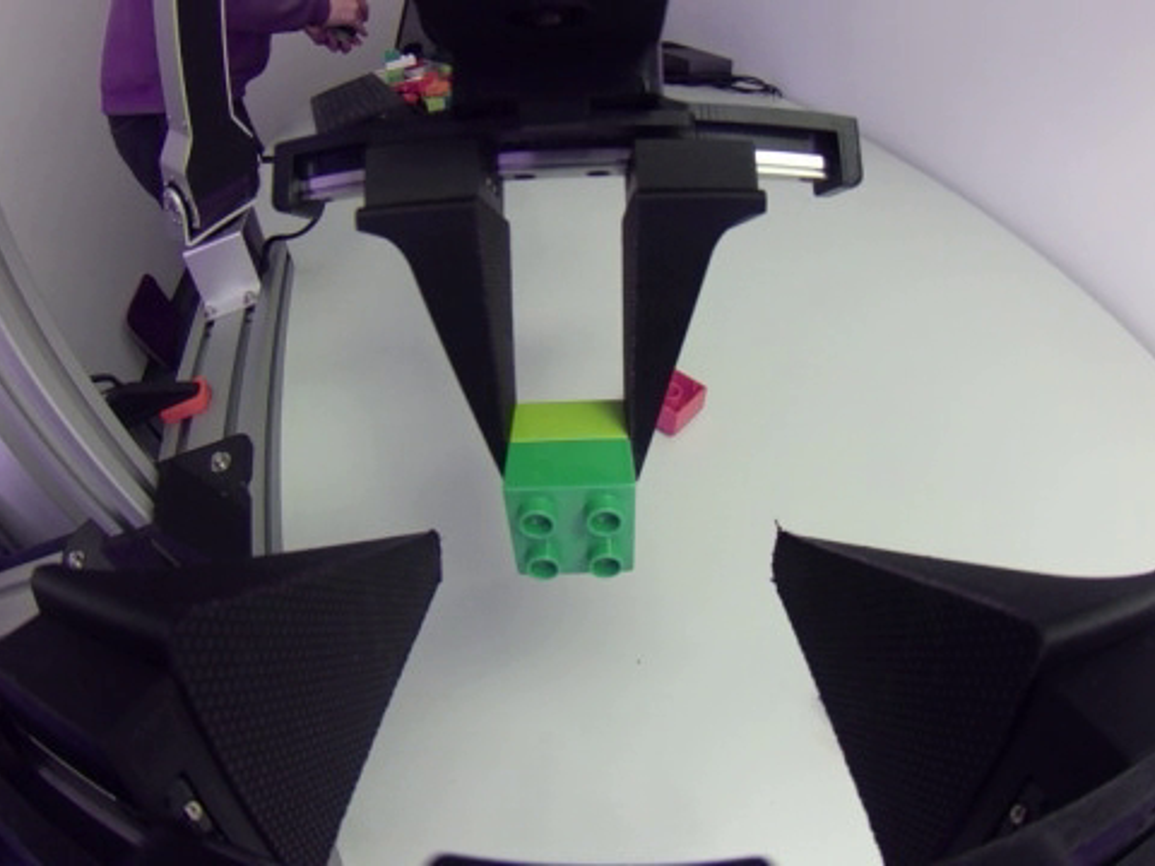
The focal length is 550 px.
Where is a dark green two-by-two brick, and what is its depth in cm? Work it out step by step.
Position in the image: (569, 479)
Edge pixels: (504, 490), (634, 490)
Size in pixels = 634 - 504 = 130 px
Actual size ≈ 3.0 cm
Depth = focal length * actual size / size in pixels = 550 * 3.0 / 130 = 12.7 cm
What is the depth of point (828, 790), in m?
0.189
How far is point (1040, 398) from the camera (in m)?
0.363
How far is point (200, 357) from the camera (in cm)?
33.0
